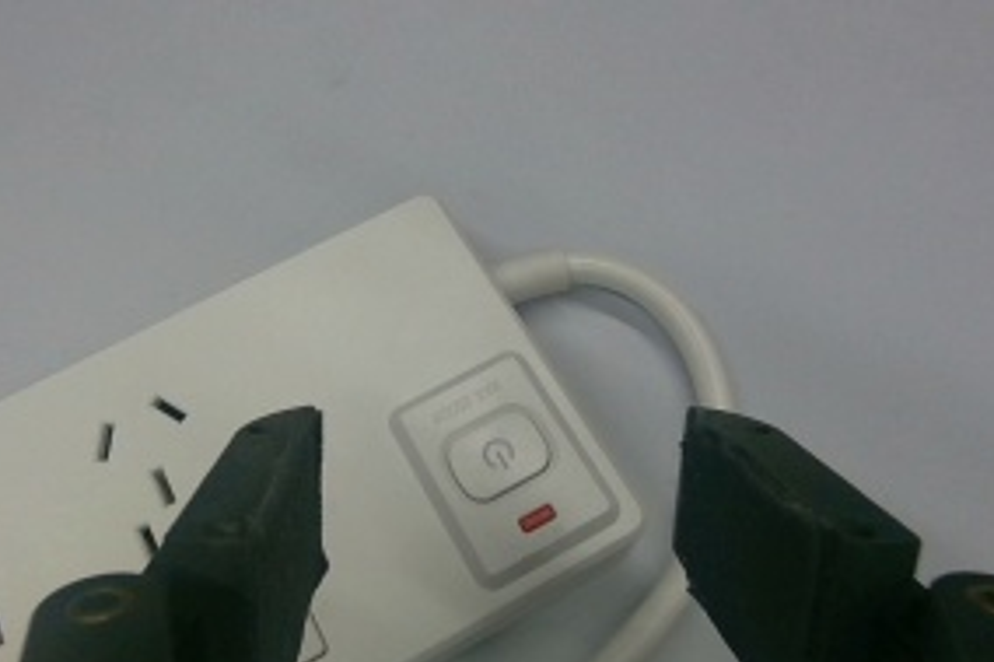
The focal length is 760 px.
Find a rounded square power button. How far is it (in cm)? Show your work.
Position in the image: (495, 457)
Edge pixels: (457, 475), (541, 432)
Apparent span = √((541 − 457)² + (475 − 432)²) = 94 px
True span ≈ 1.7 cm
Depth = focal length × true span ÷ apparent span = 760 × 1.7 ÷ 94 = 13.7 cm
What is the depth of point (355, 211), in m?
0.19
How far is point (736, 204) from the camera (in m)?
0.18
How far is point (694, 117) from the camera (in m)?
0.19
